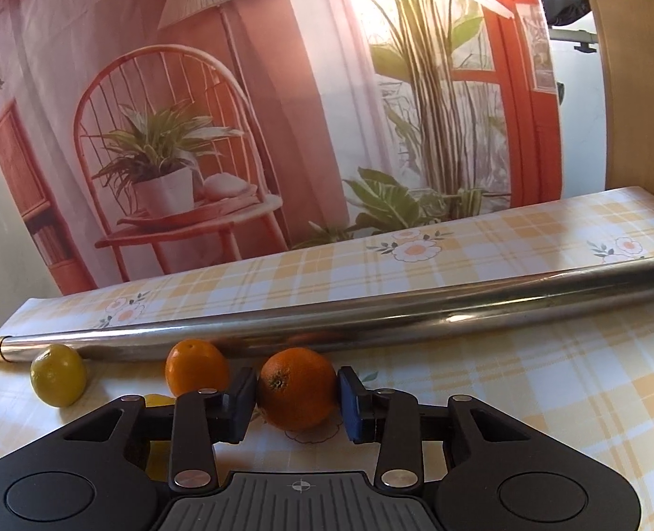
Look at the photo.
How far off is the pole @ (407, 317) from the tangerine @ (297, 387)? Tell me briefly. About 8.1 cm.
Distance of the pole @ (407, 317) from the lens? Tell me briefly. Somewhere near 18.1 cm.
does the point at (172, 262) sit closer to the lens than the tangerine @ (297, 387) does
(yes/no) No.
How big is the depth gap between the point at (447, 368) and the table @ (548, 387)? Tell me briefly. Depth difference is 3.1 cm.
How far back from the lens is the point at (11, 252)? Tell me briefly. The point at (11, 252) sits about 87.3 cm away.
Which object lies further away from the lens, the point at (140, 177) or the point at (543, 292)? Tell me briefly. The point at (140, 177) is the more distant one.
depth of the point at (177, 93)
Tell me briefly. The camera is 52.9 cm from the point at (177, 93).
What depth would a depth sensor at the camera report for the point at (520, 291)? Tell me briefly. Roughly 17.1 cm from the viewpoint.
